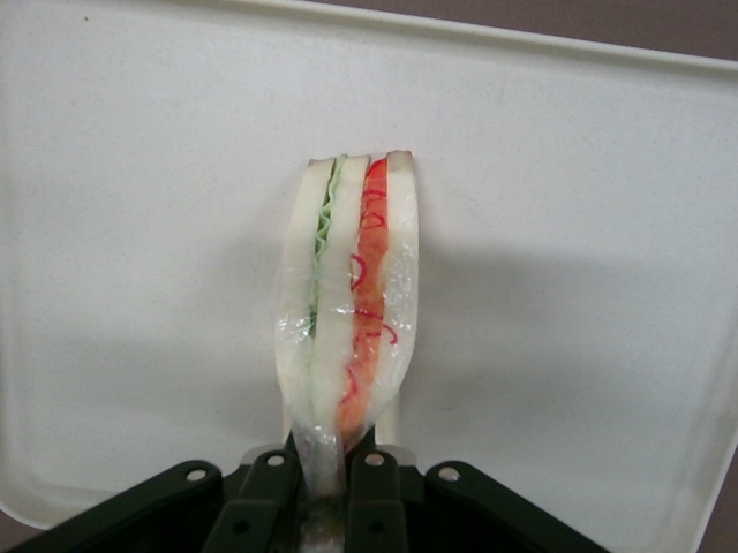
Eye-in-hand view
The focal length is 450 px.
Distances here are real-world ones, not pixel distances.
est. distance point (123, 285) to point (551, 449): 0.232 metres.
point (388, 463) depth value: 0.116 metres.
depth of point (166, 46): 0.188 metres.
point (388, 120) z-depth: 0.195 metres.
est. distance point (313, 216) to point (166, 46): 0.100 metres.
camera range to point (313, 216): 0.170 metres.
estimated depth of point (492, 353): 0.221 metres.
